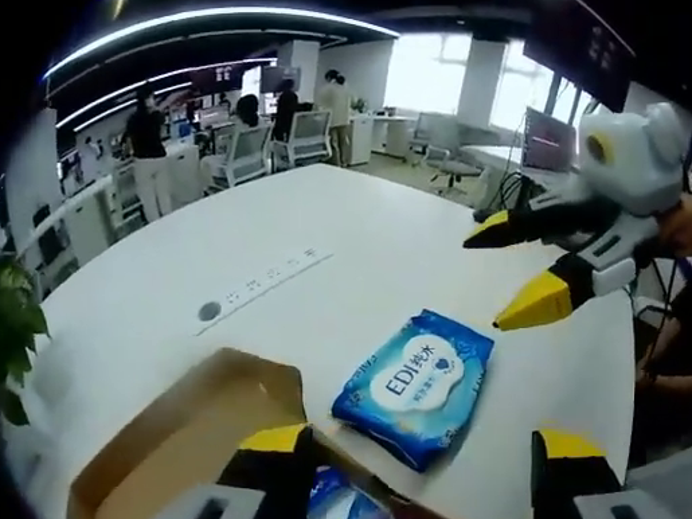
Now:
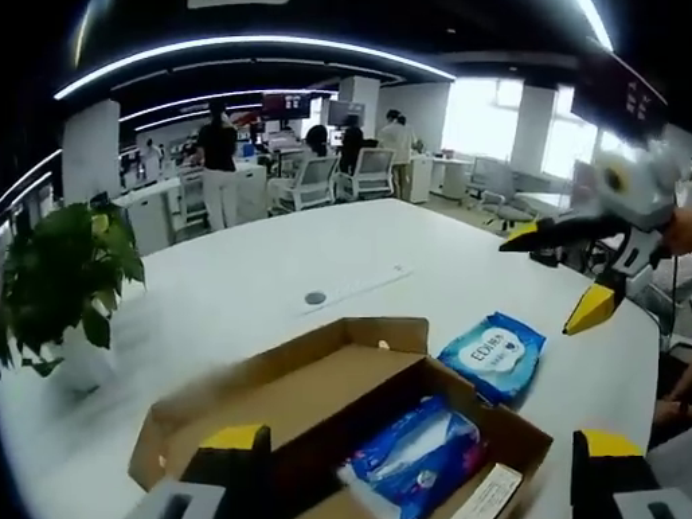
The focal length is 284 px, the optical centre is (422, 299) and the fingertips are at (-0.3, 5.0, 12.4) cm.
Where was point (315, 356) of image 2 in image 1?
[187, 416]
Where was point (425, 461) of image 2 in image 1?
out of view
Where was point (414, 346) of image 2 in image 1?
[290, 402]
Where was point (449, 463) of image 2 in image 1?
out of view
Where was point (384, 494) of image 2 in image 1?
out of view
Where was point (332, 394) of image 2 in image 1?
[203, 465]
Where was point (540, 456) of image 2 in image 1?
out of view
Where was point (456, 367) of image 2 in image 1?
[363, 416]
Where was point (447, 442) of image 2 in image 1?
out of view
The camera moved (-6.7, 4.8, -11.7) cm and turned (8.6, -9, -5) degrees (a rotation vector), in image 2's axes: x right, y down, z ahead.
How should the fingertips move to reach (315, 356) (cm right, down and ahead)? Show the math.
In image 1: (187, 416)
Lens distortion: too large to triangulate
Depth by eye ≈ 35.3 cm
Right of the camera ≈ -14.3 cm
Down from the camera ≈ 7.6 cm
Offset = (right, down, depth) − fingertips = (-14.3, 7.6, 35.3) − (-0.3, 5.0, 12.4) = (-14.0, 2.6, 22.9) cm
Between the fingers? no
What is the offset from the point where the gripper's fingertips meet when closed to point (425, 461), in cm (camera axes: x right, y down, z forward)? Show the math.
In image 1: out of view, so can't triangulate
Depth by eye ≈ 21.2 cm
Right of the camera ≈ 0.2 cm
Down from the camera ≈ 13.7 cm
Offset = (right, down, depth) − fingertips = (0.2, 13.7, 21.2) − (-0.3, 5.0, 12.4) = (0.5, 8.7, 8.8) cm
Between the fingers? no
